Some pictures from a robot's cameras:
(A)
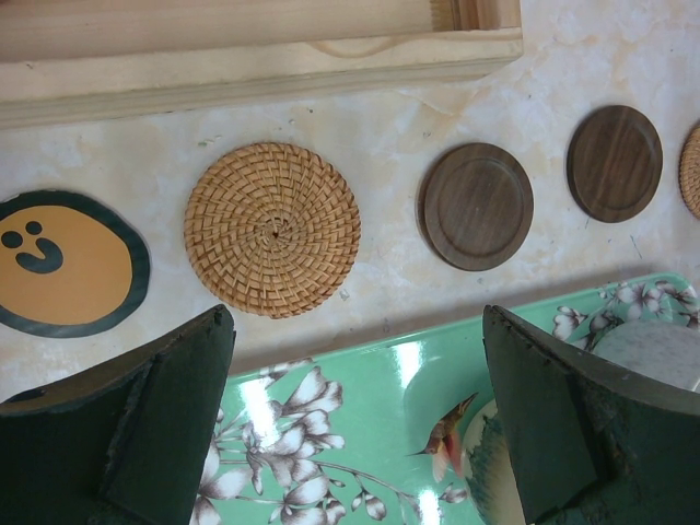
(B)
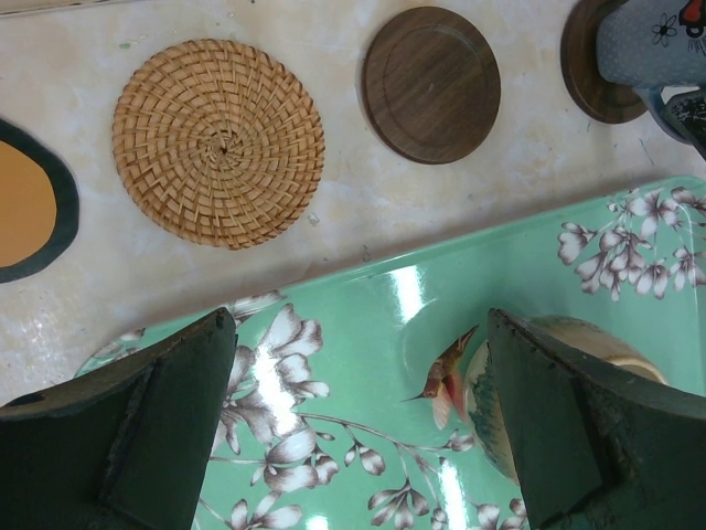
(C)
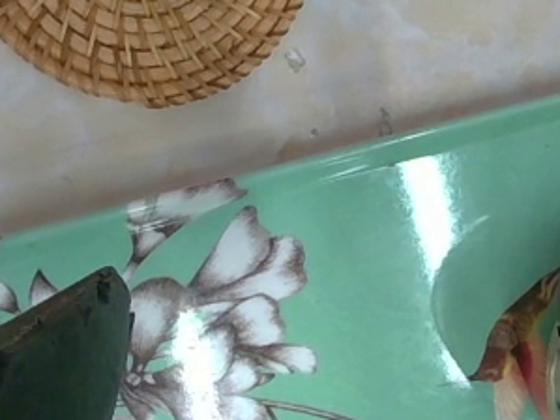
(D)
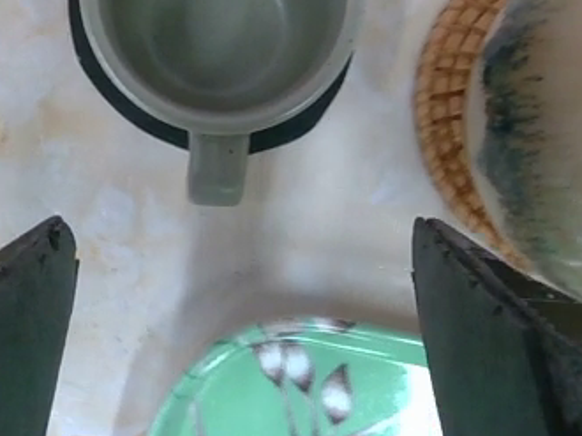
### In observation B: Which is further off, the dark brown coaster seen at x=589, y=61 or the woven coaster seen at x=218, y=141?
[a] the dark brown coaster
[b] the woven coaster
[a] the dark brown coaster

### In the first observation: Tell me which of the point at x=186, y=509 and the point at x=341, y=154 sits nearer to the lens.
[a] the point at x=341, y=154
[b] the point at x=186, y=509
[b] the point at x=186, y=509

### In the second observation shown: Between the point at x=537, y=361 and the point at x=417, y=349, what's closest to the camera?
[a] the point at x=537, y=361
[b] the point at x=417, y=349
[a] the point at x=537, y=361

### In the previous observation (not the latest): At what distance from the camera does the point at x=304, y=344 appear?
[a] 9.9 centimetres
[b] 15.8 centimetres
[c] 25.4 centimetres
[c] 25.4 centimetres

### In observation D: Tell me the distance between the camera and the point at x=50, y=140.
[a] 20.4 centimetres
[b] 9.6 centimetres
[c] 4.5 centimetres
[a] 20.4 centimetres

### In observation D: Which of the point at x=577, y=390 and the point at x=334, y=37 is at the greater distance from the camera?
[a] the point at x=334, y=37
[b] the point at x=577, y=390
[a] the point at x=334, y=37

